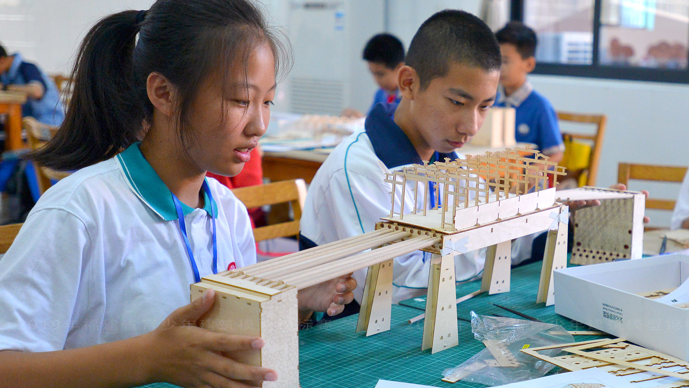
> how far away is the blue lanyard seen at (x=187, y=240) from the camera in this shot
around 132.0 centimetres
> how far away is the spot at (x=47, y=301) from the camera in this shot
around 116.7 centimetres
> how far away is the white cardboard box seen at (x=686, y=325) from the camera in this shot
around 123.4 centimetres
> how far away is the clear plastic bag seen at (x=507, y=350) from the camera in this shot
around 128.6 centimetres
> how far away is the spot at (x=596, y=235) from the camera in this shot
around 170.5 centimetres
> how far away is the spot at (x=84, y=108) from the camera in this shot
around 131.0 centimetres
